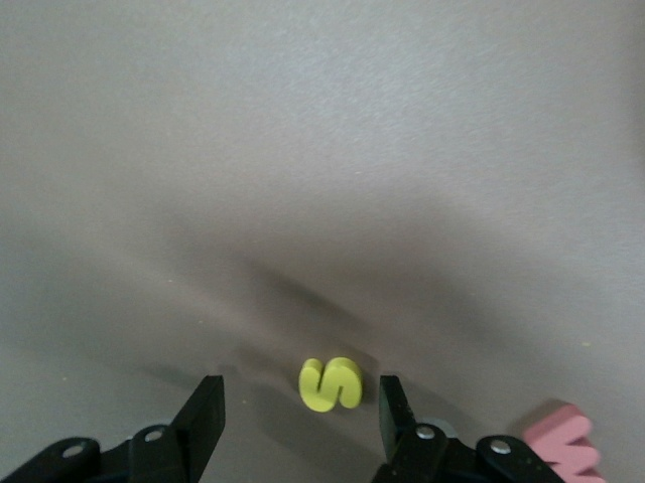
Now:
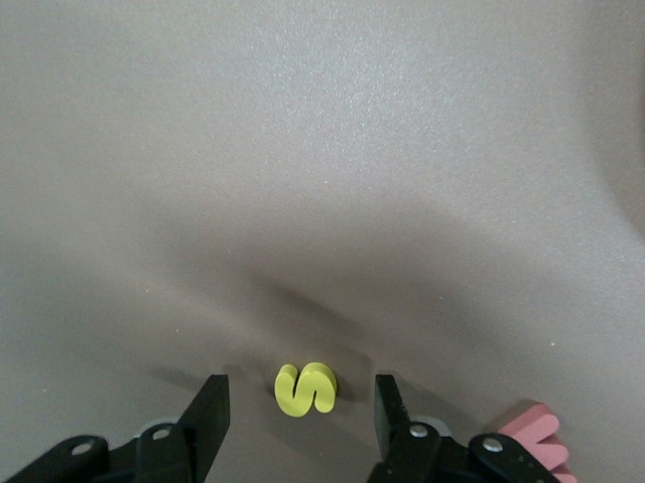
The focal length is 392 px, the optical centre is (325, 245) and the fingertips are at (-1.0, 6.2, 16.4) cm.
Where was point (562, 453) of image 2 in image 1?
[592, 455]
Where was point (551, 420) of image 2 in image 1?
[582, 421]
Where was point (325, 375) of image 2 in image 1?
[351, 371]
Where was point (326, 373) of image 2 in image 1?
[352, 369]
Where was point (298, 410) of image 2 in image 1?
[323, 405]
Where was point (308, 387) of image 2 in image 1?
[333, 382]
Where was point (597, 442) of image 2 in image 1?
[629, 445]
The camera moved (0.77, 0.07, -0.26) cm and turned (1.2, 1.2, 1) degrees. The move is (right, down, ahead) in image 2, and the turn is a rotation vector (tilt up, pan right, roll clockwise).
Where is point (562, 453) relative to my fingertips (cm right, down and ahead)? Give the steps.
Same point in image 1: (592, 455)
Lens distortion: small
Corrected for the turn = (592, 455) rotated by (-1.2, -1.2, -1) degrees = (587, 458)
Shift in x = 587 - 562 = 25 px
Pixels from centre = 587 - 325 = 262 px
Depth = (focal length * move right - pixels from centre * move ahead) / shift = (392 * 0.77 - 262 * (-0.26)) / 25 = (301.84 - (-68.12)) / 25 = 369.96 / 25 = 14.8 cm
Right of the camera ≈ 9.1 cm
Down from the camera ≈ 7.9 cm
Offset = (right, down, depth) - fingertips = (9.1, 7.9, 14.8) - (-1.0, 6.2, 16.4) = (10.1, 1.7, -1.6) cm
Between the fingers? no
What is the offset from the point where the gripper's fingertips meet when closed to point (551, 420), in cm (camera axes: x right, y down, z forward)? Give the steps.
Same point in image 1: (582, 421)
Lens distortion: small
Corrected for the turn = (582, 421) rotated by (-1.2, -1.2, -1) degrees = (576, 424)
Shift in x = 576 - 551 = 25 px
Pixels from centre = 576 - 325 = 251 px
Depth = (focal length * move right - pixels from centre * move ahead) / shift = (392 * 0.77 - 251 * (-0.26)) / 25 = (301.84 - (-65.26)) / 25 = 367.1 / 25 = 14.7 cm
Right of the camera = (x - centre x) * depth / focal length = (551 - 325) * 14.7 / 392 = 8.5 cm
Down from the camera = (y - centre y) * depth / focal length = (420 - 245) * 14.7 / 392 = 6.6 cm
Offset = (right, down, depth) - fingertips = (8.5, 6.6, 14.7) - (-1.0, 6.2, 16.4) = (9.5, 0.4, -1.7) cm
Between the fingers? no
